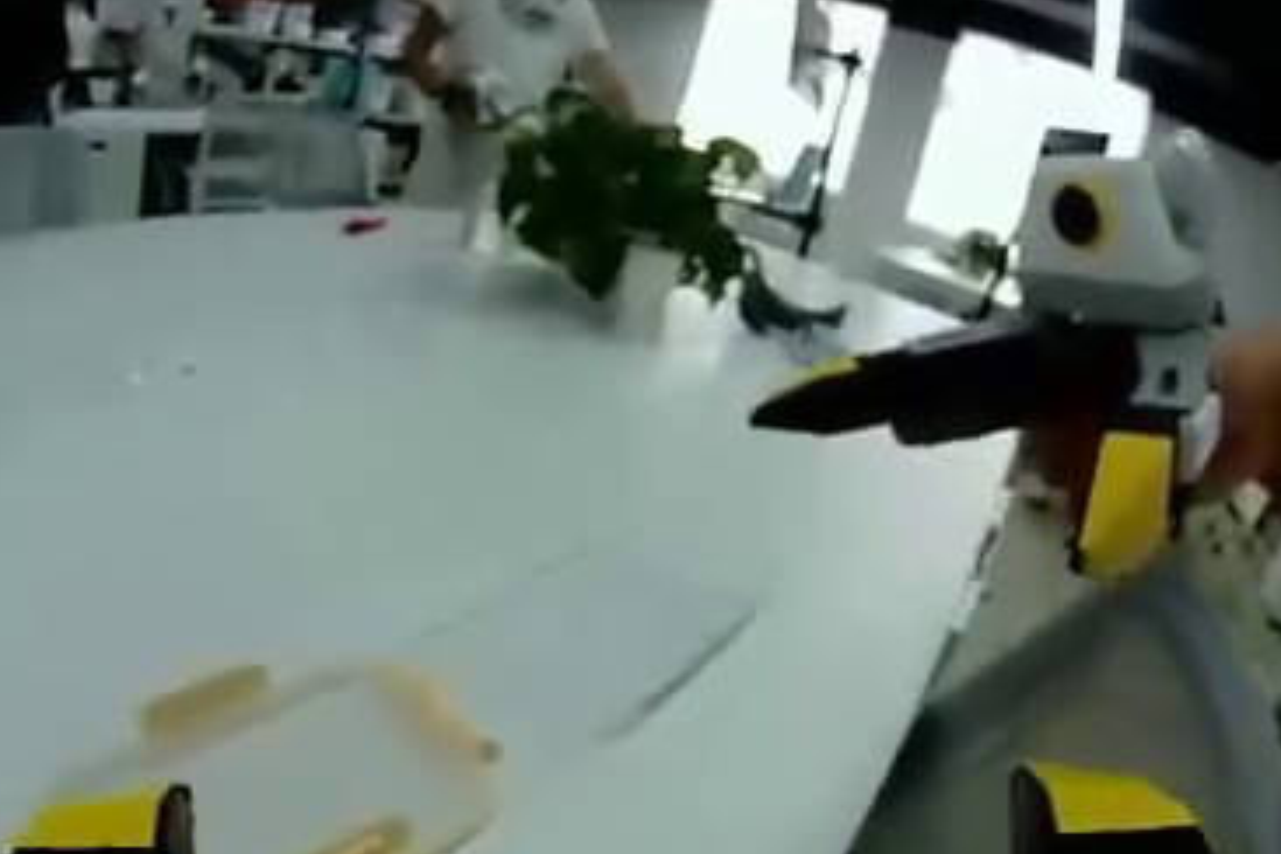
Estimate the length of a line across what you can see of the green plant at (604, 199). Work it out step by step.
Actual size: about 31.0 cm
Opposite edges: (504, 169), (735, 240)
Size in pixels = sqrt((735 - 504)^2 + (240 - 169)^2) = 242 px
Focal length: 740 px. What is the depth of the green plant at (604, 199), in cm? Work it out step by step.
Distance = focal length * actual size / size in pixels = 740 * 31.0 / 242 = 94.8 cm
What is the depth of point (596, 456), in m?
0.611
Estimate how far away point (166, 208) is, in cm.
257.5
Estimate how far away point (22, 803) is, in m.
0.201
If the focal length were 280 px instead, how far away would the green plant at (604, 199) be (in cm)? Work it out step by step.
Distance = focal length * actual size / size in pixels = 280 * 31.0 / 242 = 35.9 cm
